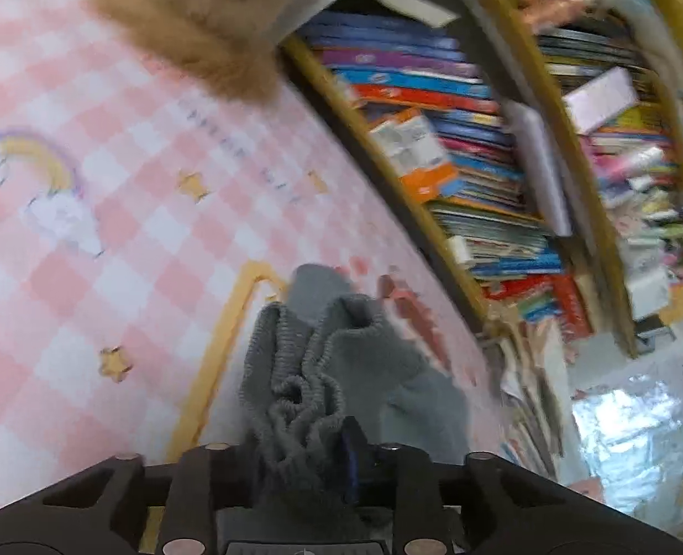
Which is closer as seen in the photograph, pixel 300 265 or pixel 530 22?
pixel 300 265

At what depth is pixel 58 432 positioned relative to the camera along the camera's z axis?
12.0cm

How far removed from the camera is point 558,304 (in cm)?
87.4

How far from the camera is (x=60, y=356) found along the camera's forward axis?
13.5 centimetres

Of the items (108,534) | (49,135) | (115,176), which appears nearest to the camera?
(108,534)

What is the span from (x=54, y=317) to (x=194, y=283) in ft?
0.294

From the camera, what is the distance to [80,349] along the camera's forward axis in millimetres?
144

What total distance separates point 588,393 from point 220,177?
92.9 centimetres

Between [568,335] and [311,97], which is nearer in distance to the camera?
[311,97]

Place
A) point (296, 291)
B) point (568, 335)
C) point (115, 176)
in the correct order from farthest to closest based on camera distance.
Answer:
1. point (568, 335)
2. point (296, 291)
3. point (115, 176)

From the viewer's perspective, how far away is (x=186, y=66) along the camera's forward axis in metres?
0.315

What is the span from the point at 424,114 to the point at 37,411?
2.099 ft

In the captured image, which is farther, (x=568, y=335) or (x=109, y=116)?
(x=568, y=335)

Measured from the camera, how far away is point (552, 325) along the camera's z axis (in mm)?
737

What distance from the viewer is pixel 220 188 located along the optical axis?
28.4 centimetres

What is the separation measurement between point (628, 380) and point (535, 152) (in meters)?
0.627

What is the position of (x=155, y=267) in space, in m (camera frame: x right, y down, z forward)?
(-0.097, -0.007, 0.201)

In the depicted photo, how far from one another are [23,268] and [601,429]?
1.886 metres

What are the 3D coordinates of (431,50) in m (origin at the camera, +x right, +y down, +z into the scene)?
(0.144, -0.353, 0.559)

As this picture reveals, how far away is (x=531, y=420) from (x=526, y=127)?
1.624ft

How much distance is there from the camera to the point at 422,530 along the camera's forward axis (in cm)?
6.2

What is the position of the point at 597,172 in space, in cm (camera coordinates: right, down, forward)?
(44.2, -19.3, 60.0)

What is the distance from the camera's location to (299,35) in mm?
553
